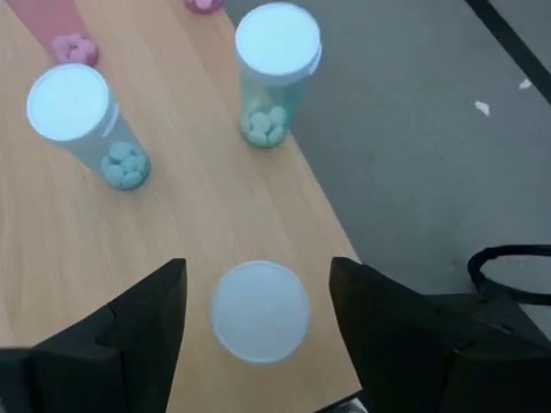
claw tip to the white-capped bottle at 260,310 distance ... 1.3 cm
